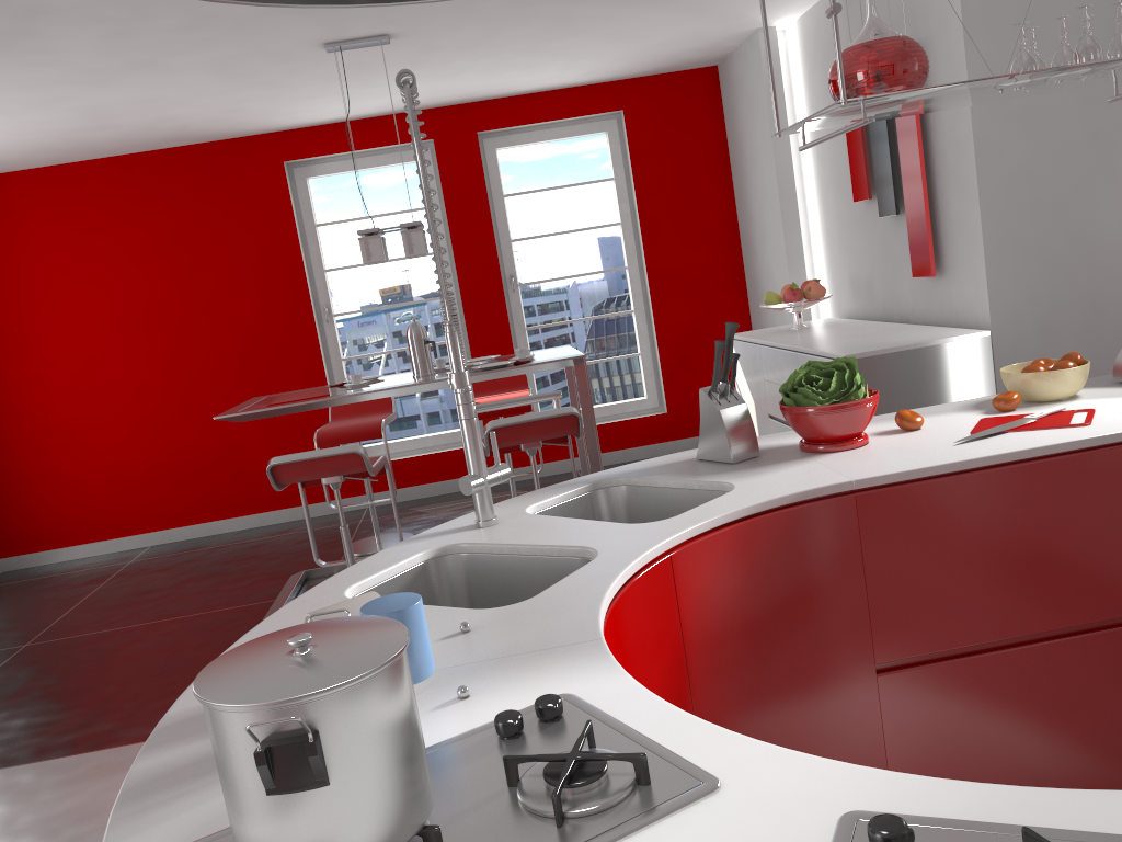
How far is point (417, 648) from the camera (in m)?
1.206
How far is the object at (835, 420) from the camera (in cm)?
229.1
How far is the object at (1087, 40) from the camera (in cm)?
215.3
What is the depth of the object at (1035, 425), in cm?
219.8
